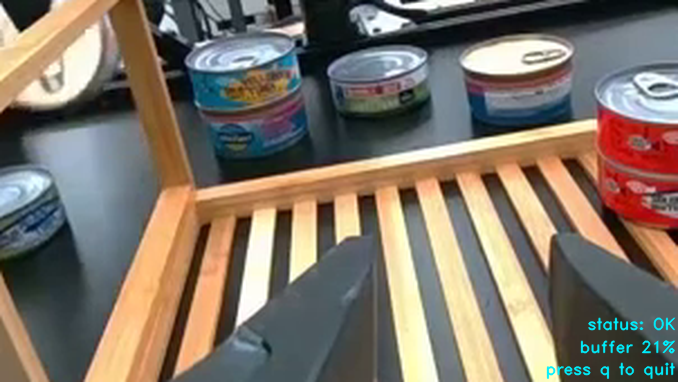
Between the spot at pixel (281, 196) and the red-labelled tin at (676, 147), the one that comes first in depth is the red-labelled tin at (676, 147).
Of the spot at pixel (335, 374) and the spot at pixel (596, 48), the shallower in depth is the spot at pixel (335, 374).
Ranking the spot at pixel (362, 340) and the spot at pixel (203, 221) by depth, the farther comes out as the spot at pixel (203, 221).
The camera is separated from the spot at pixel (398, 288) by 0.391 metres.
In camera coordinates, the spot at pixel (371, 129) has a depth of 0.589 metres.
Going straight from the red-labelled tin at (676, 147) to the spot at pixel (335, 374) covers 0.340 metres.
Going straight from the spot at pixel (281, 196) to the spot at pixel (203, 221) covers 0.054 metres.
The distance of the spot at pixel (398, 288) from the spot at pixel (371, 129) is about 0.223 metres.
